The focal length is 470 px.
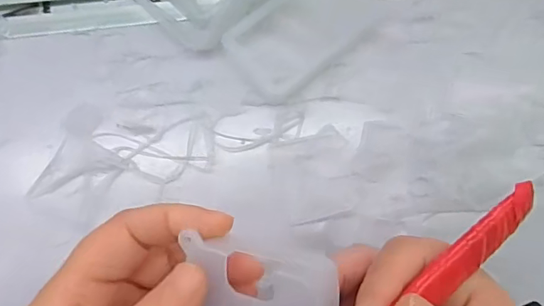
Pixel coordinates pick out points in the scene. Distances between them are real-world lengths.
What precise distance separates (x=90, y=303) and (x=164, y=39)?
182mm

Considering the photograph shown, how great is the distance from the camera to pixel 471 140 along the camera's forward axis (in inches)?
11.33

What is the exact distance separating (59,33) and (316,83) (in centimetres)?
17.2

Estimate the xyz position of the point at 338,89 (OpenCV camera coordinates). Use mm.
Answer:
(43, -41, 297)

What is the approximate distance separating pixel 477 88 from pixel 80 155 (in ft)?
0.83

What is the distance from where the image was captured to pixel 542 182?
293 mm

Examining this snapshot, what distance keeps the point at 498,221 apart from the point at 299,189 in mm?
125

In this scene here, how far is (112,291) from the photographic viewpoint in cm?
18.5

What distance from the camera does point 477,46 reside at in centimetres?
30.1

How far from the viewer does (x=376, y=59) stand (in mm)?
299

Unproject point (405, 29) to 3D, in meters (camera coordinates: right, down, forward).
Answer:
(0.088, -0.083, 0.304)

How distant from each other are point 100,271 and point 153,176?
0.12 metres

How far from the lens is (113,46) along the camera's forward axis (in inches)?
12.15

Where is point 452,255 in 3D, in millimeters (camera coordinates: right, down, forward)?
(68, 38, 178)

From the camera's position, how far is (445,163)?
287 millimetres

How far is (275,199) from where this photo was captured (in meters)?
0.29

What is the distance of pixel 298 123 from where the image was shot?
298 mm

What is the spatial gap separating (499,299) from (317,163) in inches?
5.20
